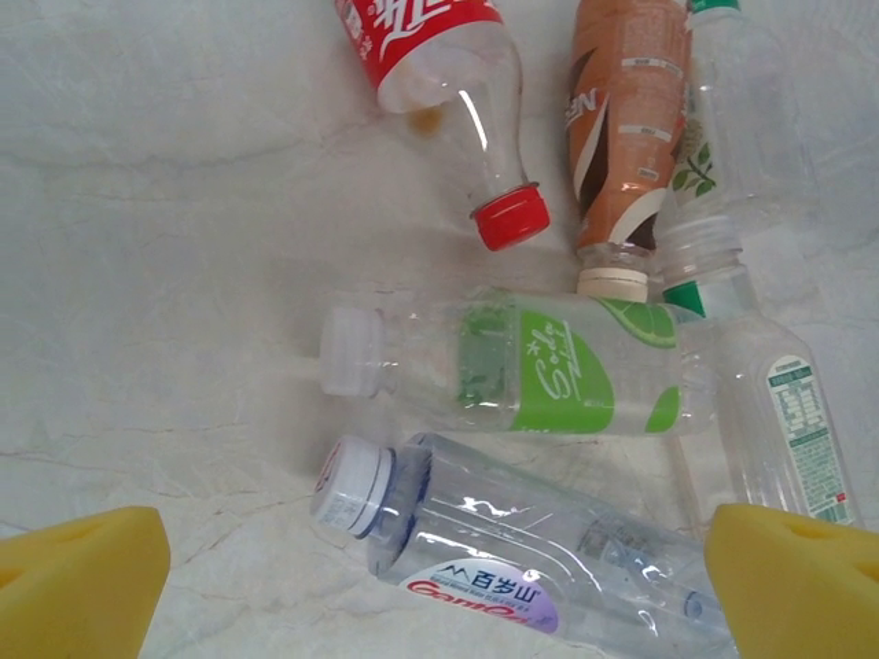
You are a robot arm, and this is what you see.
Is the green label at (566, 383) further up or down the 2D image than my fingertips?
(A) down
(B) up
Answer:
(B)
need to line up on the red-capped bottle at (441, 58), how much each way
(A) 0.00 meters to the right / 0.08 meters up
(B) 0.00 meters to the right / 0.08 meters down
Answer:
(A)
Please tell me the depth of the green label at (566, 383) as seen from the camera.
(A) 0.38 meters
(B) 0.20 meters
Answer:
(B)
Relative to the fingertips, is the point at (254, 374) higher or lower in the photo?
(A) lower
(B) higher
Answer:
(B)
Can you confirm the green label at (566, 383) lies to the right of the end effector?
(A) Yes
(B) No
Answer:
(A)
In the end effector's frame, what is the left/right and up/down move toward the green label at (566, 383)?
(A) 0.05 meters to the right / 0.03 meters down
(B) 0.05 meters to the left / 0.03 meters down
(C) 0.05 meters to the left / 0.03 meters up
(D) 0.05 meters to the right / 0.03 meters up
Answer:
(A)
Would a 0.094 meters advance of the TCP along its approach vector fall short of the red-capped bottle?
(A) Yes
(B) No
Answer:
(A)
